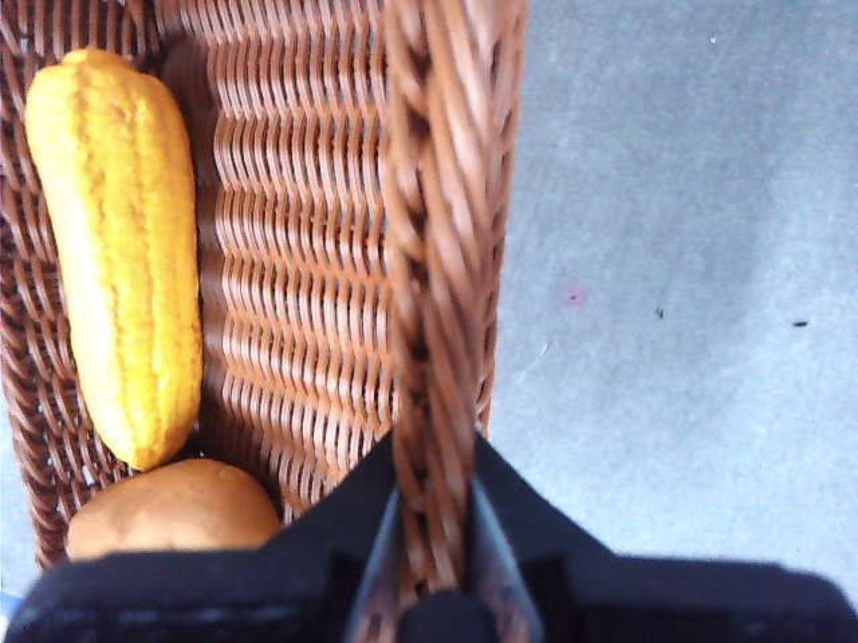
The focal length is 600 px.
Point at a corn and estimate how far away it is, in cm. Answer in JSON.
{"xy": [118, 248], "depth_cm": 18.9}
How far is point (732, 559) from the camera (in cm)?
26.6
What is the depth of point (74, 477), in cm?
22.6
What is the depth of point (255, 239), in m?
0.20
